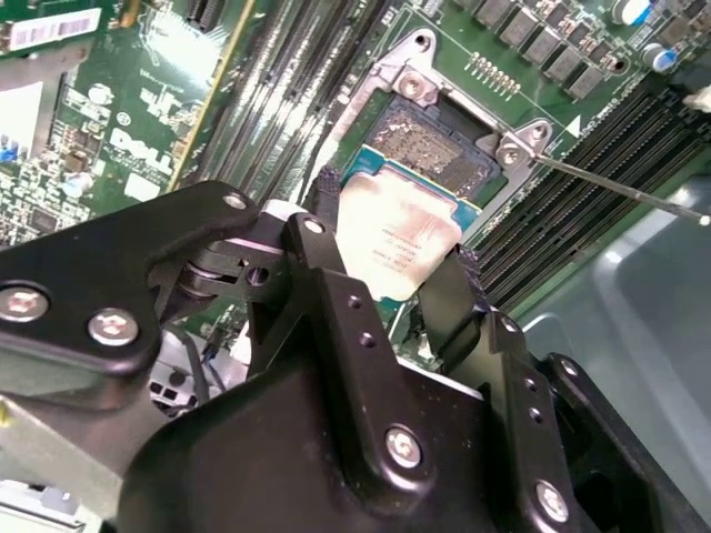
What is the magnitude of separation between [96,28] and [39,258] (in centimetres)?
10.1

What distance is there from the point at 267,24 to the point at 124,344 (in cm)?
12.9

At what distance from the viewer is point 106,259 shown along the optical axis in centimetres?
7.1

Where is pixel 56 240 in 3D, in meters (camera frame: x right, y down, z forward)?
(-0.047, -0.004, 0.069)

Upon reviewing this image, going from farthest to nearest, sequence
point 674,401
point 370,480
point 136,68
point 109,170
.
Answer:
point 109,170
point 136,68
point 674,401
point 370,480

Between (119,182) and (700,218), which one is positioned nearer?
(700,218)

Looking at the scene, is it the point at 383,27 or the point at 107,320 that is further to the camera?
the point at 383,27

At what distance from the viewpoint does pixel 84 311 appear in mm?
61

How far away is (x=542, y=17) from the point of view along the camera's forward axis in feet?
0.470

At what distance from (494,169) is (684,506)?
0.123 metres

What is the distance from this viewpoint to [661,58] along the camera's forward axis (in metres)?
0.142

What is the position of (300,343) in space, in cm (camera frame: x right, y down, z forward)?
(-1.1, 1.6, 8.9)

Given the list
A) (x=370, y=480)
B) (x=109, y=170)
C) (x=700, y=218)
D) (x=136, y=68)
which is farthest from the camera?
(x=109, y=170)

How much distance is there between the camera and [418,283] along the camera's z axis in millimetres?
159

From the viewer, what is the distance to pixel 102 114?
0.175m

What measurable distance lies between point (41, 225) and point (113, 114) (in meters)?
0.076

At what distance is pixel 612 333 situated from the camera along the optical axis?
0.571ft

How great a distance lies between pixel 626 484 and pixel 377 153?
10.2 cm

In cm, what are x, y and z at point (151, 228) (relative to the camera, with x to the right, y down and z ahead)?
(-3.8, -0.7, 8.3)

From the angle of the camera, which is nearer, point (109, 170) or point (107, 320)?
point (107, 320)

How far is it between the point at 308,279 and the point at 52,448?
0.164ft

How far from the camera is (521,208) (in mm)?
186

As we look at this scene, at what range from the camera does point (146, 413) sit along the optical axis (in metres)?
0.063
